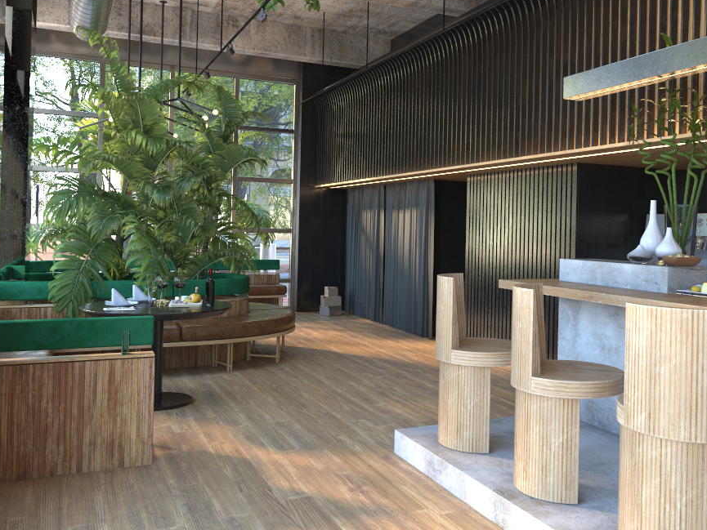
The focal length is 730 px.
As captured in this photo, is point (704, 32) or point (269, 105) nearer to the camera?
point (704, 32)

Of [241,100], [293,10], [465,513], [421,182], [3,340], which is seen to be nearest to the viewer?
[465,513]

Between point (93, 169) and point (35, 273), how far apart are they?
4.00 feet

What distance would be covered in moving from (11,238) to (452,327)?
14.9 ft

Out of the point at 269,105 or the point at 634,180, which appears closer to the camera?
the point at 634,180

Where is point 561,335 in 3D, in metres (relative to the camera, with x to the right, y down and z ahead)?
(1.43, 0.49, 4.89)

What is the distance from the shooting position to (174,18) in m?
10.4

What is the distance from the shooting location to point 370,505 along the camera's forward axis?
370cm

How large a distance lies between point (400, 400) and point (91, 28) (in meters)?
4.95

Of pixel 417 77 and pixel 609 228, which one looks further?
pixel 417 77

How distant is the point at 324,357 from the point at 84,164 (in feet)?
9.95

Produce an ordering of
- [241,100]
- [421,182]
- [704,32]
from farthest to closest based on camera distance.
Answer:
[241,100]
[421,182]
[704,32]

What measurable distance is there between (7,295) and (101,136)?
4.79m

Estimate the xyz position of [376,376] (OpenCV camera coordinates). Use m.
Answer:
(0.22, 1.04, 6.83)

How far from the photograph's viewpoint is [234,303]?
24.8ft

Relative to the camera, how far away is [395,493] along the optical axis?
3857mm

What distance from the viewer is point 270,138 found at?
11882 millimetres

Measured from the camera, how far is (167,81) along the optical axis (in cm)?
808

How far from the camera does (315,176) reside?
11936mm

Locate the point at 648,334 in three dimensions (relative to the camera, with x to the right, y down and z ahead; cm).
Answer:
(109, 26, 261)

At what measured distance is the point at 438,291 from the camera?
4.17 m

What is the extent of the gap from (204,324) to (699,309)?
16.7 ft

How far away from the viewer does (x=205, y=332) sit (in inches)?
270
